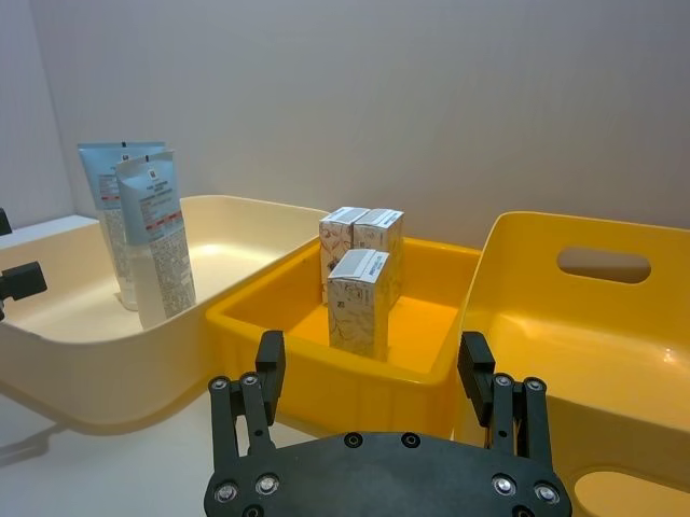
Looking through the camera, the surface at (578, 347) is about 40.6 cm away.
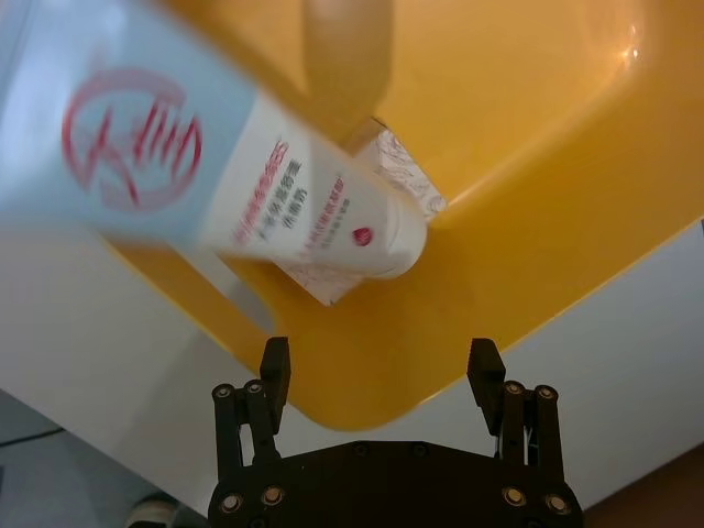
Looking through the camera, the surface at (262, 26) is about 23.3 cm away.
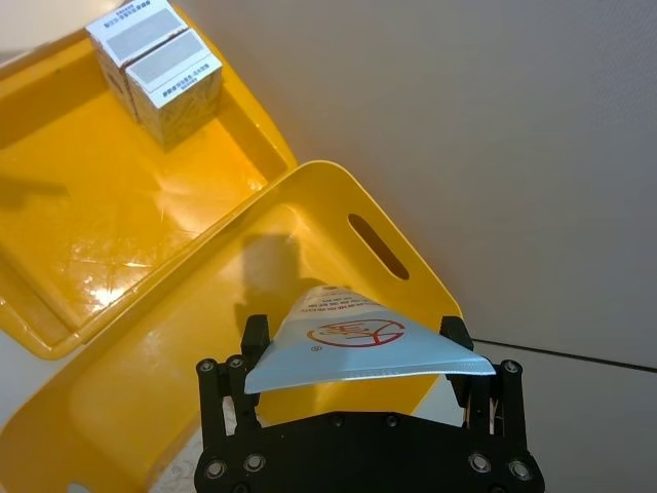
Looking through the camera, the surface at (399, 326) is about 16.4 cm away.
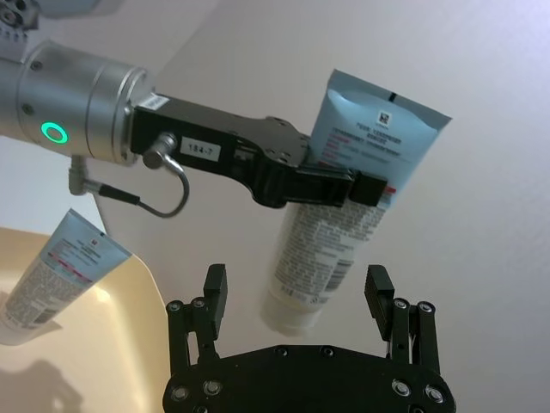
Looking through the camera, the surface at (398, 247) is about 38.3 cm away.
